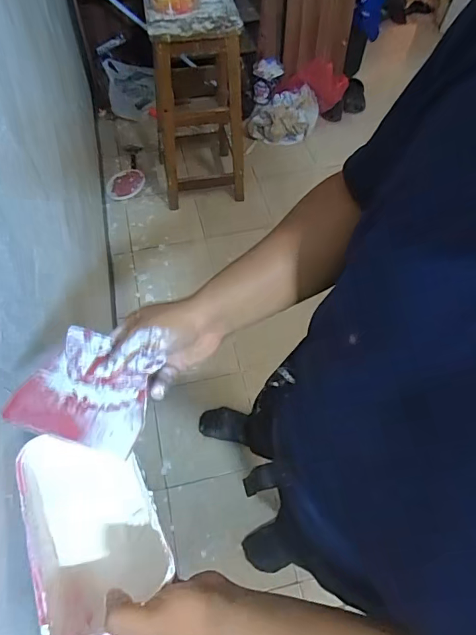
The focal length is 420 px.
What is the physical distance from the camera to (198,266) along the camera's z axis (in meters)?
1.637

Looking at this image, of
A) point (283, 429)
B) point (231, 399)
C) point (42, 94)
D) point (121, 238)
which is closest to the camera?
point (283, 429)

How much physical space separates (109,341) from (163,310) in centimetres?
7.0

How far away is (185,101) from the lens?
214.2 cm

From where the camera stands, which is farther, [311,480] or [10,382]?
[10,382]

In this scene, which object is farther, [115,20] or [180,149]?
[115,20]

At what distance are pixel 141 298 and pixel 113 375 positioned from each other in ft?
3.872

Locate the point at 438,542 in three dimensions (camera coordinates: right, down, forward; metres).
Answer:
(0.100, 0.112, 0.222)

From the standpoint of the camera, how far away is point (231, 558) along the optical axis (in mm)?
1149

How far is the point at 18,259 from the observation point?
2.028ft

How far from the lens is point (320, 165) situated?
6.700 feet

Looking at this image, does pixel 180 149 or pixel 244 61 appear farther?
pixel 244 61

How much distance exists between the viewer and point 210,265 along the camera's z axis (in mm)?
1646

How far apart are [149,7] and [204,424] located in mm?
1320

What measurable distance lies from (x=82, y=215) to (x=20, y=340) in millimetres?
1070

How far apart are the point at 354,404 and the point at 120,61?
7.482 ft

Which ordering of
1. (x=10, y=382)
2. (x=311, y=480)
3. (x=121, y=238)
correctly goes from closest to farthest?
(x=311, y=480), (x=10, y=382), (x=121, y=238)

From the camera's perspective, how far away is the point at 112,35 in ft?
6.719

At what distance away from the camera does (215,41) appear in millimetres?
1298

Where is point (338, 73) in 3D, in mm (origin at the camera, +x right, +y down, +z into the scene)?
(509, -1242, 2090)

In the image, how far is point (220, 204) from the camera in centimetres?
178.9

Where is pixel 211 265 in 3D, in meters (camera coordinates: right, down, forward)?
(-0.107, -0.207, 1.643)

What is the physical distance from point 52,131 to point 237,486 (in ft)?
3.666
